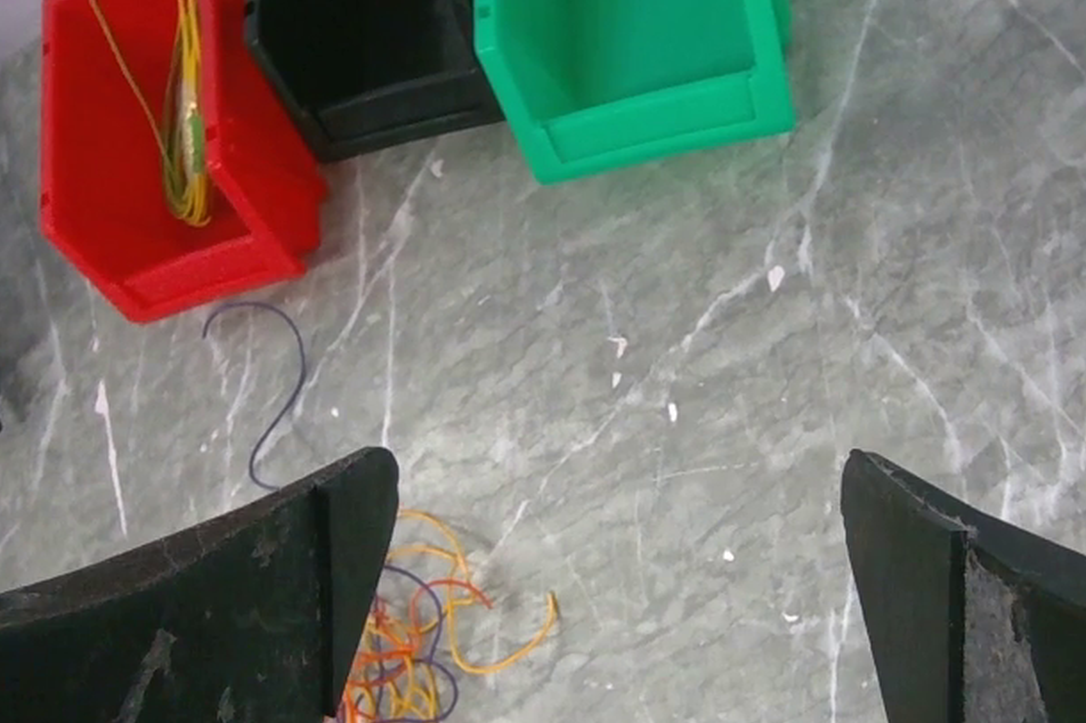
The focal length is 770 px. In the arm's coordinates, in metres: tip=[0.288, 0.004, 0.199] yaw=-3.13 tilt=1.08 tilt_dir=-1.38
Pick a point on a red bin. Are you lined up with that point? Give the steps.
Red bin: at (162, 266)
Where the gripper would land if lowered vertically: (780, 496)
Error right in the picture ≈ -0.314 m
Error up in the picture ≈ 0.122 m
Picture right, in the arm's axes = (cos(yaw), sin(yaw)) = (cos(-3.13), sin(-3.13)) = (-1.000, -0.012)
Picture up, in the arm's axes = (-sin(yaw), cos(yaw)) = (0.012, -1.000)
Move = error right * picture right + error up * picture up = -0.314 * (-1.000, -0.012) + 0.122 * (0.012, -1.000) = (0.315, -0.118) m
Goal = tip + move = (0.288, 0.004) + (0.315, -0.118) = (0.603, -0.114) m
Length of the move = sqrt(0.315^2 + (-0.118)^2) = 0.336 m
Lined up (within 0.02 m)? 0.336 >= 0.02, so no
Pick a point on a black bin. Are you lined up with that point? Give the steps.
Black bin: at (356, 13)
Where the gripper would land if lowered vertically: (780, 496)
Error right in the picture ≈ -0.225 m
Error up in the picture ≈ 0.270 m
Picture right, in the arm's axes = (cos(yaw), sin(yaw)) = (cos(-3.13), sin(-3.13)) = (-1.000, -0.012)
Picture up, in the arm's axes = (-sin(yaw), cos(yaw)) = (0.012, -1.000)
Move = error right * picture right + error up * picture up = -0.225 * (-1.000, -0.012) + 0.270 * (0.012, -1.000) = (0.228, -0.267) m
Goal = tip + move = (0.288, 0.004) + (0.228, -0.267) = (0.516, -0.263) m
Length of the move = sqrt(0.228^2 + (-0.267)^2) = 0.351 m
Lined up (within 0.02 m)? 0.351 >= 0.02, so no
